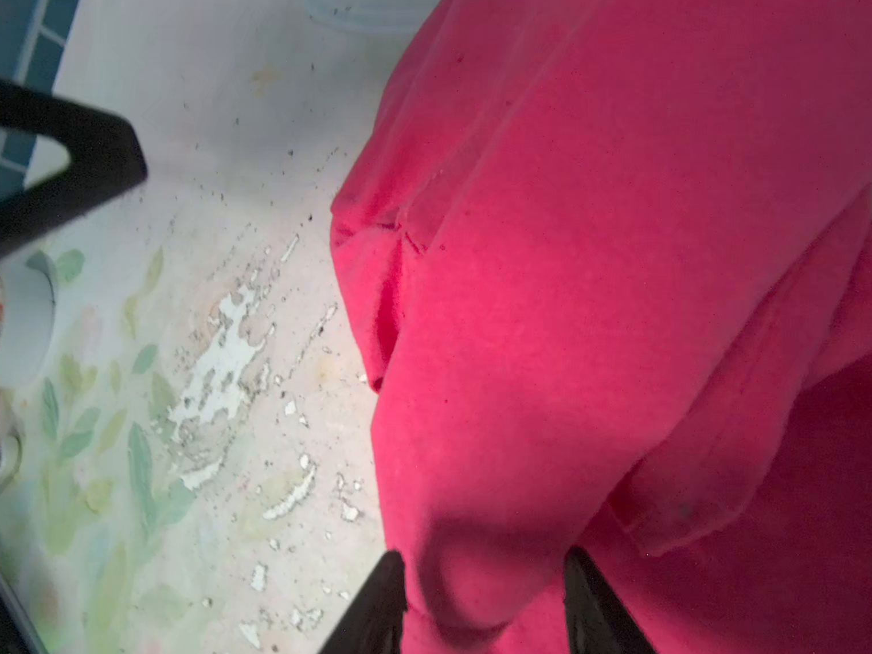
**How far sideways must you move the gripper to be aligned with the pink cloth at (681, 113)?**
4.7 centimeters right

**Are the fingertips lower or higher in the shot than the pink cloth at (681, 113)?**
lower

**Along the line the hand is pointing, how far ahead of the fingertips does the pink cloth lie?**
3.6 centimeters

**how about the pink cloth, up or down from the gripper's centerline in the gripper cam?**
up

